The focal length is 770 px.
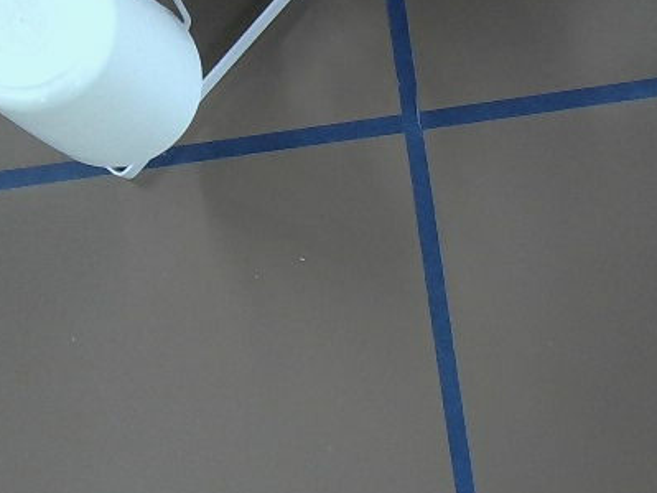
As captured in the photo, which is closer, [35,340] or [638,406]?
[638,406]

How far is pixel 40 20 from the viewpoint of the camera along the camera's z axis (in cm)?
25.0

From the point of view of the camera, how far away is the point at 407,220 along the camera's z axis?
0.400 metres

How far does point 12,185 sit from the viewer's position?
42.0 cm

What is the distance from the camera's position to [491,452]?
0.392m

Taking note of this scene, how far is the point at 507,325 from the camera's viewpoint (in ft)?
1.291

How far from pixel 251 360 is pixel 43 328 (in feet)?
0.364

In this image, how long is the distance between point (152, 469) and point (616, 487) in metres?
0.241

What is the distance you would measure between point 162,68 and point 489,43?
18.8cm

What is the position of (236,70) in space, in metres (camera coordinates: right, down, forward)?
(-0.049, -0.093, 0.411)

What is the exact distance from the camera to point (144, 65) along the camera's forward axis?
0.275 m

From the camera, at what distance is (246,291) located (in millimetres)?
407

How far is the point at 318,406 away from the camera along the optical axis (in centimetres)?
40.1

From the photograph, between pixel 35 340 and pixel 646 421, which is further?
pixel 35 340

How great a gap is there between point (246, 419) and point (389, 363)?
0.264ft

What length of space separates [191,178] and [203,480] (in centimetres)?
15.8

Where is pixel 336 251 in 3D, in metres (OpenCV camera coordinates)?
(0.004, 0.003, 0.403)

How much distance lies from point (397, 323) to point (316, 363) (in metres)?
0.047

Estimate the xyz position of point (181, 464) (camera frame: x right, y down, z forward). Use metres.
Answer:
(-0.076, 0.114, 0.407)

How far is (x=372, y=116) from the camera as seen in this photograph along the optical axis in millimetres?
403
